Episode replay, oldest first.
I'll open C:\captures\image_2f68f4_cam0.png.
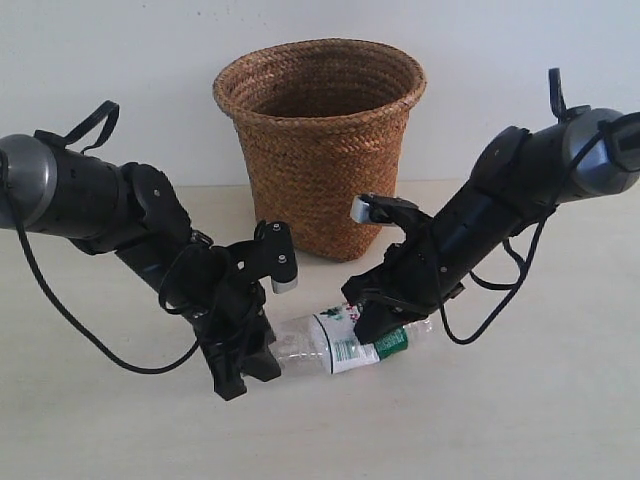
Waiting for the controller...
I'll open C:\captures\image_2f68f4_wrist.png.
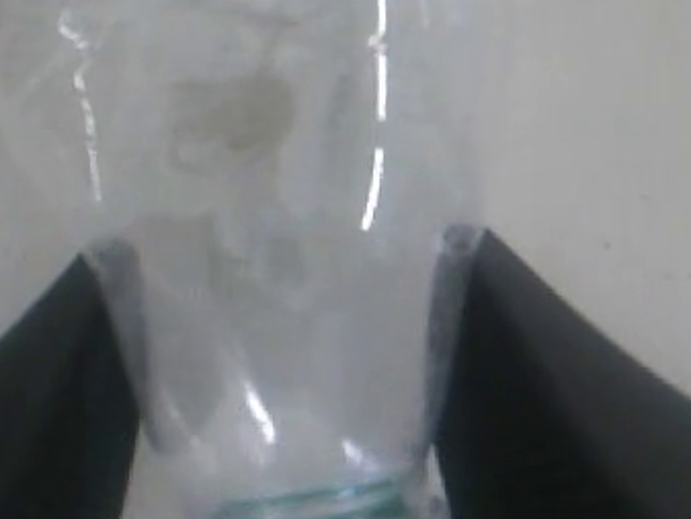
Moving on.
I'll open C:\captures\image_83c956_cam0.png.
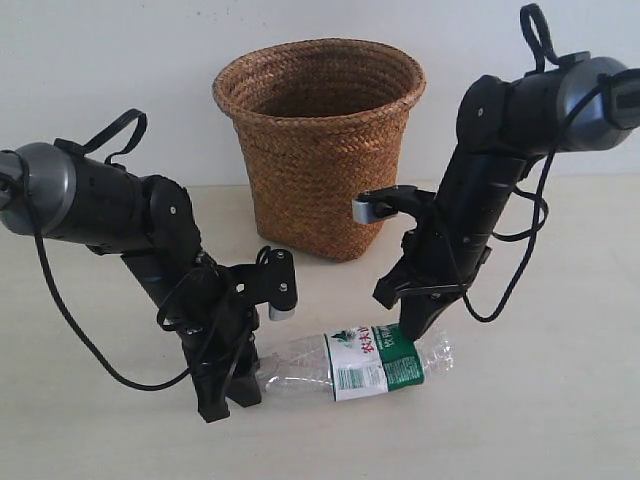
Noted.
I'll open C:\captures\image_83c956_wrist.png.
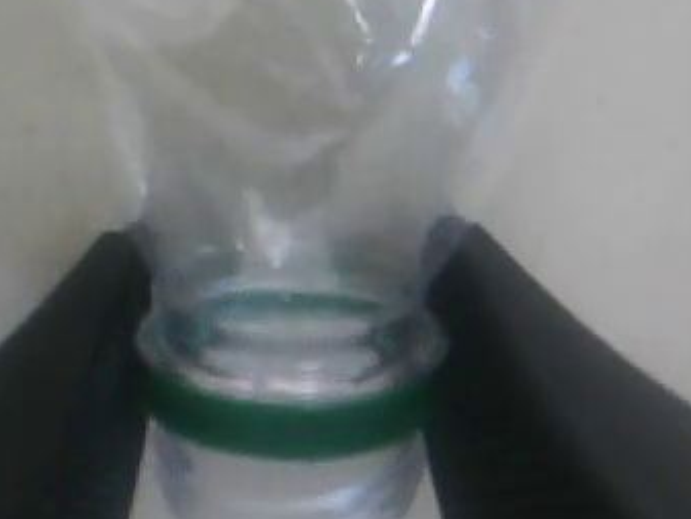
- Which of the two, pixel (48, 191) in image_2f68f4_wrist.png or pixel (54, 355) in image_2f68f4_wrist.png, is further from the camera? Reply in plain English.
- Of pixel (48, 191) in image_2f68f4_wrist.png and pixel (54, 355) in image_2f68f4_wrist.png, the one sitting further away is pixel (48, 191) in image_2f68f4_wrist.png.
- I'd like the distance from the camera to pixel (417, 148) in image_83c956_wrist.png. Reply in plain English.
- The camera depth at pixel (417, 148) in image_83c956_wrist.png is 0.14 m.
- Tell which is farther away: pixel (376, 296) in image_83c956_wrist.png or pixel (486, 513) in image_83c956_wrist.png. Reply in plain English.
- Given pixel (376, 296) in image_83c956_wrist.png and pixel (486, 513) in image_83c956_wrist.png, the farther one from the lens is pixel (376, 296) in image_83c956_wrist.png.
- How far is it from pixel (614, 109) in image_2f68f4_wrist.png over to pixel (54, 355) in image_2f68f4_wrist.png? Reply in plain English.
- Pixel (614, 109) in image_2f68f4_wrist.png and pixel (54, 355) in image_2f68f4_wrist.png are 0.10 m apart.
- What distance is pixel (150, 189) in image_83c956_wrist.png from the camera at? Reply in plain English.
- Pixel (150, 189) in image_83c956_wrist.png is at a depth of 0.13 m.
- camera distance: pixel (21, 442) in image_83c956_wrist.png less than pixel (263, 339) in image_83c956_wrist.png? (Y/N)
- Y
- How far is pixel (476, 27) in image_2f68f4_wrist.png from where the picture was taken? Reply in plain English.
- The camera depth at pixel (476, 27) in image_2f68f4_wrist.png is 0.16 m.
